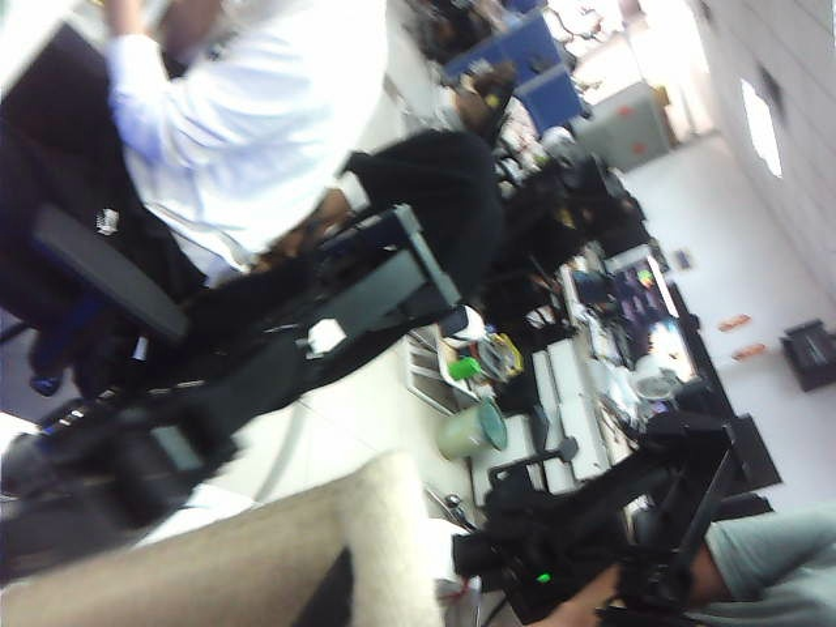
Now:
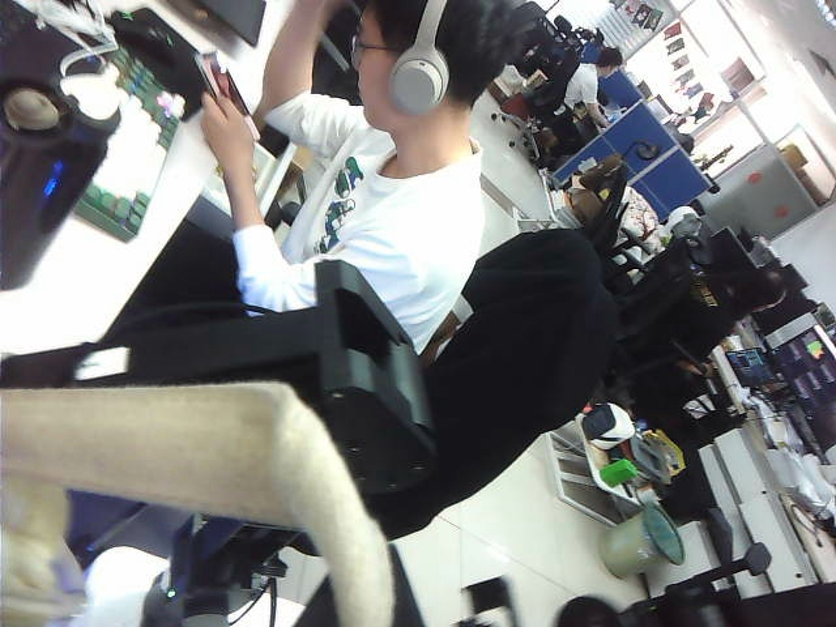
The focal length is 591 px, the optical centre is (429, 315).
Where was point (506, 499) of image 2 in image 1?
[359, 385]
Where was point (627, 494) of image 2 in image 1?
[468, 388]
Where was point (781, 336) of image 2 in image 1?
[618, 262]
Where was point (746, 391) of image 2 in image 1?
[581, 307]
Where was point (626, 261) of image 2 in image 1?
[500, 172]
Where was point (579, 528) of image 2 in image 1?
[420, 415]
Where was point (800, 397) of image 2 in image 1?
[622, 317]
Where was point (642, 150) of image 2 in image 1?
[531, 61]
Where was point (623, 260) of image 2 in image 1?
[498, 171]
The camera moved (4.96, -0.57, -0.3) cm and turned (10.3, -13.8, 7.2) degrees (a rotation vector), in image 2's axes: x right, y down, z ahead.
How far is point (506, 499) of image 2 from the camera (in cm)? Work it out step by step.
Match in image 1: (359, 385)
Lens distortion: small
Without the rotation = (359, 385) rotated by (-10.3, 13.8, -7.2) degrees = (519, 496)
Parallax in x = 519 - 506 = 13 px
Pixels from centre = 519 - 429 = 90 px
Depth = (focal length * move right - pixels from centre * move ahead) / parallax = (591 * 4.96 - 90 * (-0.3)) / 13 = (2931.36 - (-27)) / 13 = 2958.36 / 13 = 227.6 cm
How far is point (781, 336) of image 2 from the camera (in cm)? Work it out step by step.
Match in image 1: (618, 262)
Lens distortion: small
Without the rotation = (618, 262) rotated by (-10.3, 13.8, -7.2) degrees = (788, 333)
Parallax in x = 788 - 781 = 7 px, too small to triangulate
Depth: about 326.9 cm
